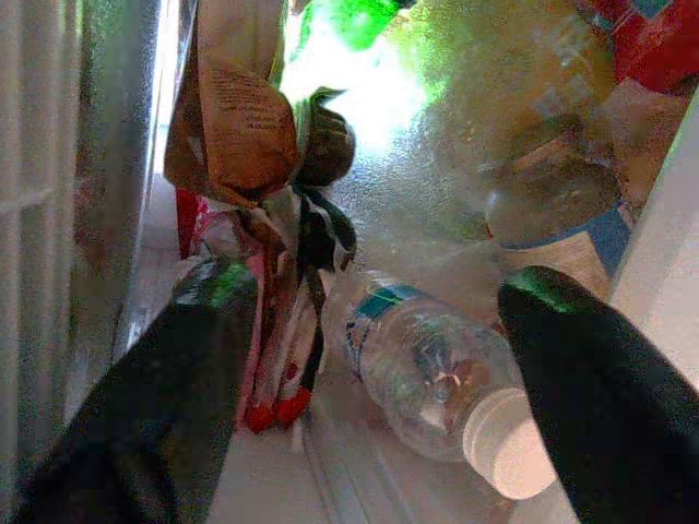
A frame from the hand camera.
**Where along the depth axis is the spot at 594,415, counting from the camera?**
6.7 cm

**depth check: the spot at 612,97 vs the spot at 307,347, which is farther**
the spot at 307,347

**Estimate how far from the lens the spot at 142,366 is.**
6.4 cm

